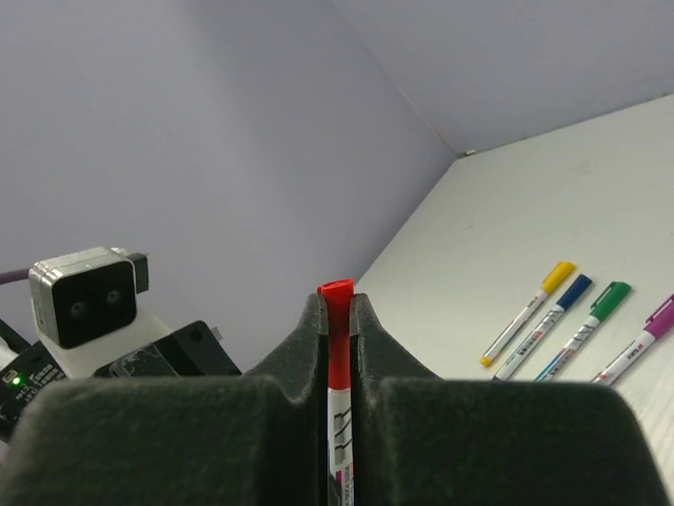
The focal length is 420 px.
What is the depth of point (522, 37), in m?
0.630
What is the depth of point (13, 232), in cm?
64.2
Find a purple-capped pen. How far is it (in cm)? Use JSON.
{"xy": [658, 324], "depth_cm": 31.3}
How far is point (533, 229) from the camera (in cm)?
53.1
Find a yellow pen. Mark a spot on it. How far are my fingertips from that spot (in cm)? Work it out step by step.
Where the fingertips would meet: pixel (340, 302), depth ~ 15.0 cm
Yellow pen: pixel (562, 269), depth ~ 42.8 cm
Forward = object depth - fingertip depth = 42.8 - 15.0 = 27.8 cm
Right of the fingertips ~ 22.9 cm
Down from the fingertips ~ -0.5 cm
Distance = sqrt(forward**2 + right**2 + down**2) = sqrt(27.8**2 + 22.9**2 + (-0.5)**2) = 36.0 cm
